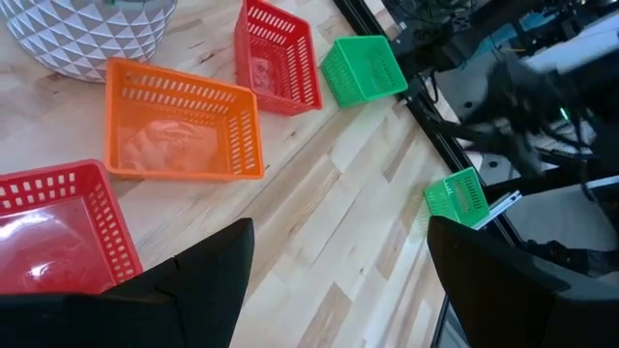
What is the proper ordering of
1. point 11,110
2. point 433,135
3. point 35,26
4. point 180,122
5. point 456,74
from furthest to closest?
point 456,74 → point 433,135 → point 180,122 → point 11,110 → point 35,26

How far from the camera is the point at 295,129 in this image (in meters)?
0.488

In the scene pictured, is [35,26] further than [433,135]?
No

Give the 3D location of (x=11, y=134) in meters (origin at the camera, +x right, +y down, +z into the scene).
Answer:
(-0.265, -0.037, 0.273)

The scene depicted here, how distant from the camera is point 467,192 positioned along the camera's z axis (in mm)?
725

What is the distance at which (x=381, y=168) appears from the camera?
59.7 cm

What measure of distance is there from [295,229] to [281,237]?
1.00 inches

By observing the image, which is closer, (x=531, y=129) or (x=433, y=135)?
(x=531, y=129)

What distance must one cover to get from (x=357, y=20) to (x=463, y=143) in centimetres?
41.4

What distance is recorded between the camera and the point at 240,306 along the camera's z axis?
0.093 m

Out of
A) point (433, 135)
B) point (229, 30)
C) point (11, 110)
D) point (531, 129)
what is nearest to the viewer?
point (11, 110)

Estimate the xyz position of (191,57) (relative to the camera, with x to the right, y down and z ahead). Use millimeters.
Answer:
(-158, -157, 408)

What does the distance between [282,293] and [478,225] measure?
52.0cm

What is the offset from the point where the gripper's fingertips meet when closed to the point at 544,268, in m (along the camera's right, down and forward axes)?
(0.040, 0.001, -0.042)

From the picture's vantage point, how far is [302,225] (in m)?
0.443

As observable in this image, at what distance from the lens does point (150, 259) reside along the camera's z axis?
0.313 meters

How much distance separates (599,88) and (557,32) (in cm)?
170.0

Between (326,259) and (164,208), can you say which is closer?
(164,208)

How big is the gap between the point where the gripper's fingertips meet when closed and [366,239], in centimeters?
42.1

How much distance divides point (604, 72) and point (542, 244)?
629mm

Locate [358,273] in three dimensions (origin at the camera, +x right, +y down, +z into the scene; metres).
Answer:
(0.071, 0.147, 0.482)

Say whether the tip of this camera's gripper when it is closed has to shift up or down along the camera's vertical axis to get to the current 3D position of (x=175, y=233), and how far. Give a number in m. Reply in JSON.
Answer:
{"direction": "down", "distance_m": 0.041}

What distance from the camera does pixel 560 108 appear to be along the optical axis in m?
0.383

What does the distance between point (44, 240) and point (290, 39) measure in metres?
0.414

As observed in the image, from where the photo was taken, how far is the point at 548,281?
62mm

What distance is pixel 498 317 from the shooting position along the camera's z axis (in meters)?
0.073

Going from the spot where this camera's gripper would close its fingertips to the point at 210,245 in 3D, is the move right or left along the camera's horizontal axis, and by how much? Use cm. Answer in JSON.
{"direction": "left", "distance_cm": 3.7}
